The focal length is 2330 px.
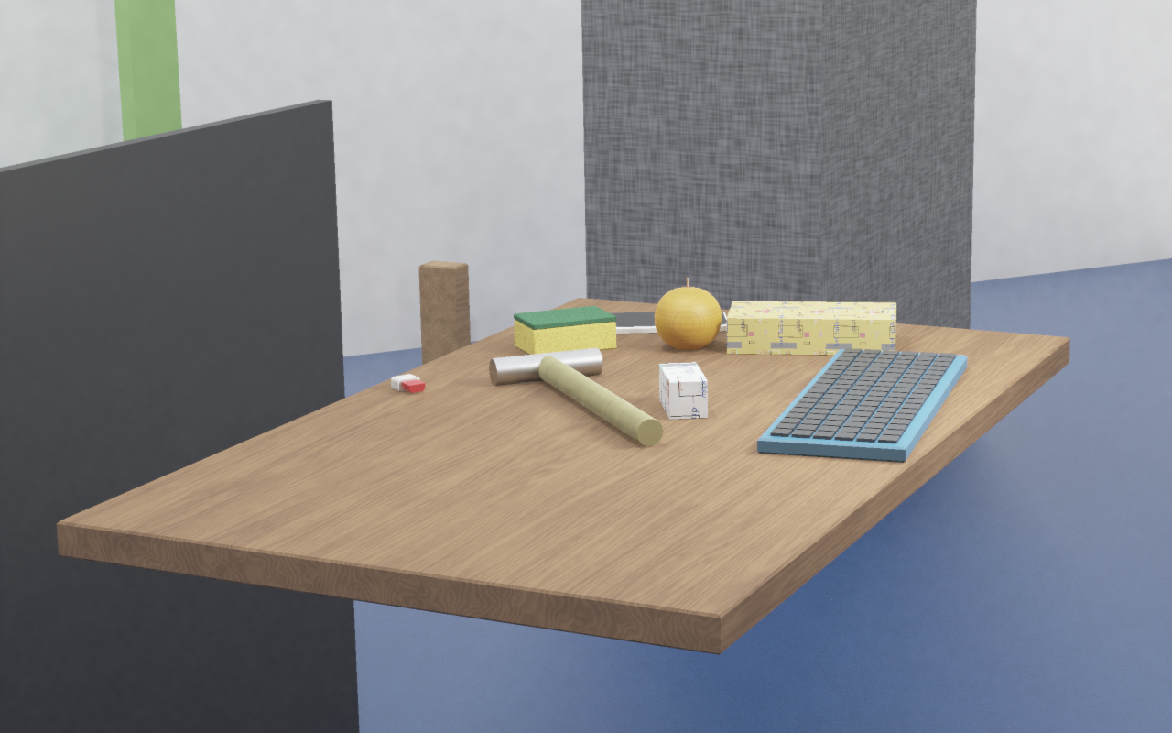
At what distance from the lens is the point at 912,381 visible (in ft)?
7.247

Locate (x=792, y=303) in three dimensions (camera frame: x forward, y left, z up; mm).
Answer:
(2460, -218, 66)

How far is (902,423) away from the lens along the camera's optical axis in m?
2.058

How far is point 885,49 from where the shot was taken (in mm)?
4045

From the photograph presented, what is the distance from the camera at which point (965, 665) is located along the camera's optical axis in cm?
331.5

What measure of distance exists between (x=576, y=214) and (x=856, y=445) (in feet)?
11.456

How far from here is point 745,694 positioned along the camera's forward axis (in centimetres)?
322.0

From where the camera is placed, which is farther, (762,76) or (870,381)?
(762,76)

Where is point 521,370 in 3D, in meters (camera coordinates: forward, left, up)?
(2.289, 0.063, -0.004)

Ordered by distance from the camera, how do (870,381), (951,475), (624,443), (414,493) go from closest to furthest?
(414,493) → (624,443) → (870,381) → (951,475)

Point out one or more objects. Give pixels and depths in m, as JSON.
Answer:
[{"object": "hammer", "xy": [578, 388], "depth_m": 2.196}, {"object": "keyboard", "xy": [865, 406], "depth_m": 2.121}]

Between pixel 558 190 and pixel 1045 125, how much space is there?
1.375 m

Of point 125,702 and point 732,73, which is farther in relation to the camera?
point 732,73

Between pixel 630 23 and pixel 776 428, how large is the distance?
1.950m

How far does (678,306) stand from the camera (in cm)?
239.9

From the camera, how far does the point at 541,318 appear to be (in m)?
2.428

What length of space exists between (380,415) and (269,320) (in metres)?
0.574

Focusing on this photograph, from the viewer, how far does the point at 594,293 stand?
4.038 meters
